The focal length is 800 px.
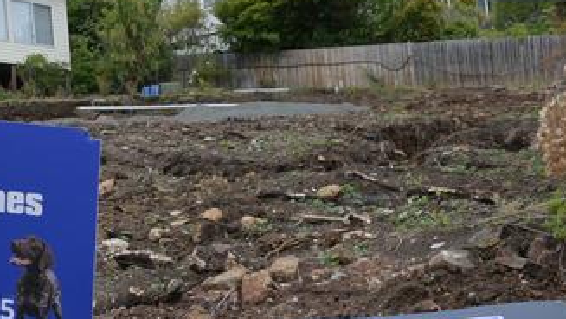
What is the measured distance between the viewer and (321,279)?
11.4 feet

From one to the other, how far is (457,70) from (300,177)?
19.5 m

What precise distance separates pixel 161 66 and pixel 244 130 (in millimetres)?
15986

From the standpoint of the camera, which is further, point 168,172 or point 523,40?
point 523,40

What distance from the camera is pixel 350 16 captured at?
95.2ft

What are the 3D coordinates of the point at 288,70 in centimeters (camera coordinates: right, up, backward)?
(16, 308, -2776)

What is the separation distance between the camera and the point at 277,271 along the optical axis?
3.58m

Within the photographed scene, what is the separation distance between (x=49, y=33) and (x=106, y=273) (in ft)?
81.0

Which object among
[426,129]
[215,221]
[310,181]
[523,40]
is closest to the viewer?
[215,221]

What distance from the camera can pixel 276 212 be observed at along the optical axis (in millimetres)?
5144

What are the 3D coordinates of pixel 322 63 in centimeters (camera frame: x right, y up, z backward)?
(129, 319, -2686)

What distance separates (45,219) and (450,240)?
2283mm

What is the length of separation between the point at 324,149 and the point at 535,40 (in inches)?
696

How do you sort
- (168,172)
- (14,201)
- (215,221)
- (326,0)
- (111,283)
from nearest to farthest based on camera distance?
1. (14,201)
2. (111,283)
3. (215,221)
4. (168,172)
5. (326,0)

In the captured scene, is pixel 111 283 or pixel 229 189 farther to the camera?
pixel 229 189

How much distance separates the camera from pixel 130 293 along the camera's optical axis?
138 inches

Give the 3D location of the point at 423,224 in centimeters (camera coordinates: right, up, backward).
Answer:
(71, -33, -426)

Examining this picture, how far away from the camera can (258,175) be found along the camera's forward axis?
673 cm

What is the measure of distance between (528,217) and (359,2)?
87.0ft

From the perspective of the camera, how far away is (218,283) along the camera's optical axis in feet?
11.6

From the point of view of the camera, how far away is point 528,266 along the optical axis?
301 centimetres

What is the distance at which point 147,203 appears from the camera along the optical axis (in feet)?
18.6

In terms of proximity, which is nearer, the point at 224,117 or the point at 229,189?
the point at 229,189
